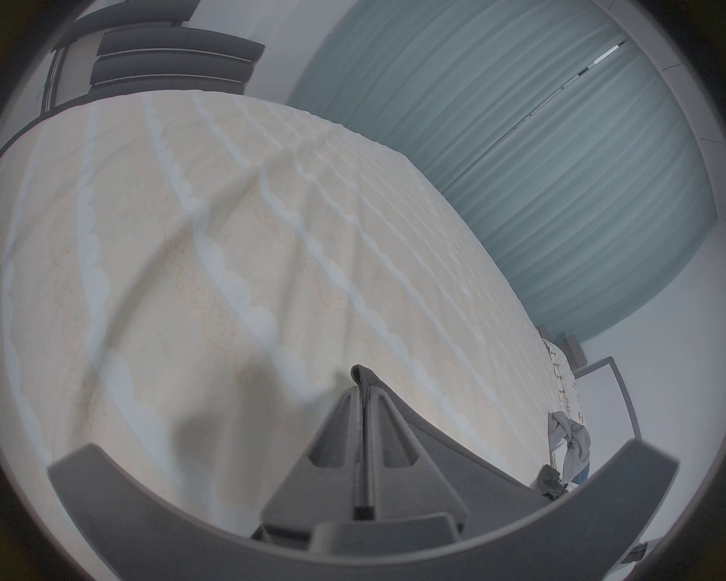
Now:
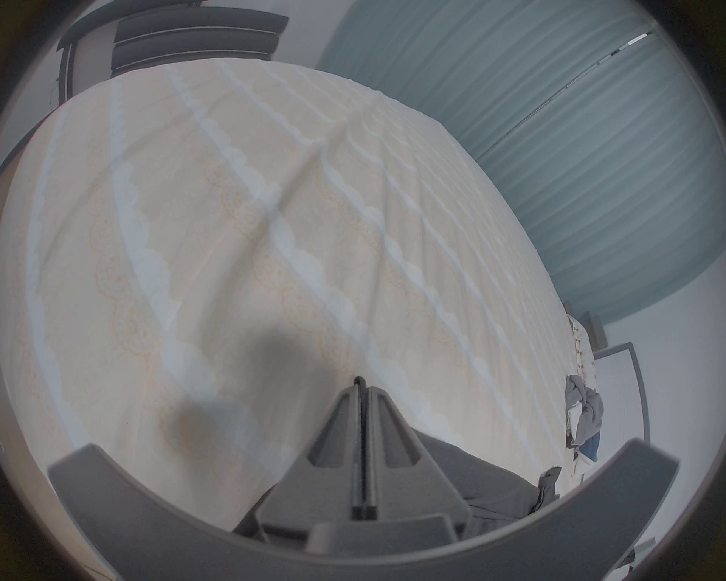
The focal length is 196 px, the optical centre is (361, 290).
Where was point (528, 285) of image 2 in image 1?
[501, 330]
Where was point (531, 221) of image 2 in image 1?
[500, 249]
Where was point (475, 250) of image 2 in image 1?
[433, 319]
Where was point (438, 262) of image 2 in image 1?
[370, 366]
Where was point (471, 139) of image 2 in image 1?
[438, 172]
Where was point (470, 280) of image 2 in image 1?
[424, 370]
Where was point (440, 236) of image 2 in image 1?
[380, 318]
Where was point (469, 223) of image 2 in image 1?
[428, 279]
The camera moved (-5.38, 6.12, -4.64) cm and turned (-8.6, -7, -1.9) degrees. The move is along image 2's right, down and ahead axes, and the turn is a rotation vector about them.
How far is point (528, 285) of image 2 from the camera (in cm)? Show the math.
Same point in image 1: (501, 330)
Lens distortion: too large to triangulate
Depth ≈ 39.7 cm
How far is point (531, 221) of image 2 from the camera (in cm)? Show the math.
Same point in image 1: (500, 249)
Lens distortion: too large to triangulate
Depth ≈ 104.0 cm
